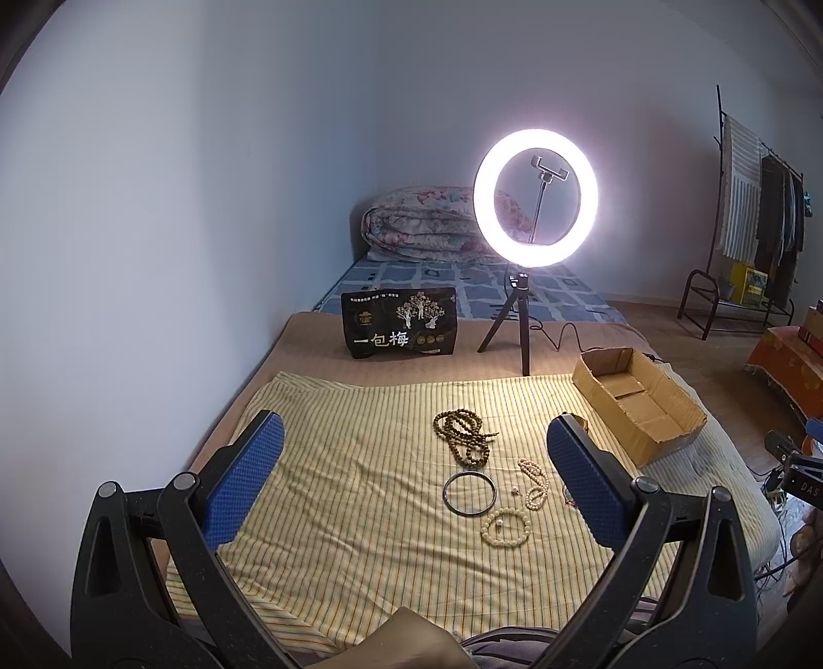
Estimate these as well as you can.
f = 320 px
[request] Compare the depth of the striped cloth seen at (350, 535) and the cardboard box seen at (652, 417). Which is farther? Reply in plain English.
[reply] The cardboard box is the farther one.
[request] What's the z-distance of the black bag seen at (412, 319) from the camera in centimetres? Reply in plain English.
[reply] Looks like 65.3 centimeters.
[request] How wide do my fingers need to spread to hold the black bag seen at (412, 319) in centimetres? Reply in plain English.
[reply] Looks like 11.9 centimeters.
